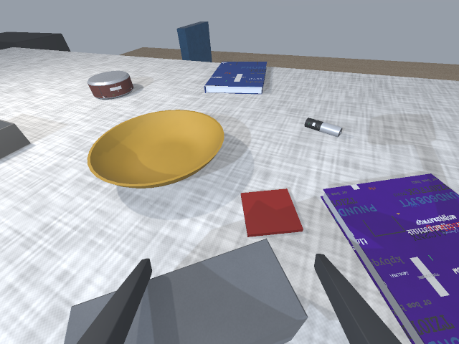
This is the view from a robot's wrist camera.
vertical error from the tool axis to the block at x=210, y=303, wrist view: 1 centimetre down
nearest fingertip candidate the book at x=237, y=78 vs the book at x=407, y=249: the book at x=407, y=249
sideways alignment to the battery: 13 centimetres to the right
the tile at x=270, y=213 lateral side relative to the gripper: right
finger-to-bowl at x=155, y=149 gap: 22 centimetres
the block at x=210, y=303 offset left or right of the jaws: 1 centimetre to the left
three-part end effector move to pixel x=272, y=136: 6 centimetres to the right / 2 centimetres up / 22 centimetres forward
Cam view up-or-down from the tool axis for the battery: up
